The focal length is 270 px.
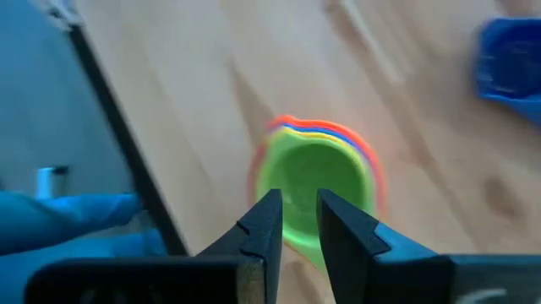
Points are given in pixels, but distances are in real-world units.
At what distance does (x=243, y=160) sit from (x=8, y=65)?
1.896m

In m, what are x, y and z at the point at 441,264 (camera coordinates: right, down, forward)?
(0.024, 0.016, 0.039)

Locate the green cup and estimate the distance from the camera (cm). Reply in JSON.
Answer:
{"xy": [308, 186], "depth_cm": 17.4}

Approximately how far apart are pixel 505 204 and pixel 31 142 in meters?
1.877

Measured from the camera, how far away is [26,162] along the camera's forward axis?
4.644 ft

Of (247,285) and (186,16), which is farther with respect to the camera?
(186,16)

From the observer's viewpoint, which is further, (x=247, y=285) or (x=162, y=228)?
(x=162, y=228)

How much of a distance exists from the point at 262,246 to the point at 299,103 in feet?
0.599

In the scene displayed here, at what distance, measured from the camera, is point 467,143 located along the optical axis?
0.201 m

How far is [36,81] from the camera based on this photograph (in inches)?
54.75

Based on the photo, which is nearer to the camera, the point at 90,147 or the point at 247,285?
the point at 247,285

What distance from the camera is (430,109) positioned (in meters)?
0.207

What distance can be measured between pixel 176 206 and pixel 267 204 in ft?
0.663

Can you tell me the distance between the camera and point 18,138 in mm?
1430

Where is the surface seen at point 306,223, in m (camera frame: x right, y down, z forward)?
(0.019, 0.044, 0.172)

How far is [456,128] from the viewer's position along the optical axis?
0.202 m

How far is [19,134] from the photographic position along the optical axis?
142.8 centimetres

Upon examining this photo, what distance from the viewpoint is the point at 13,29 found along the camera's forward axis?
1.424 meters
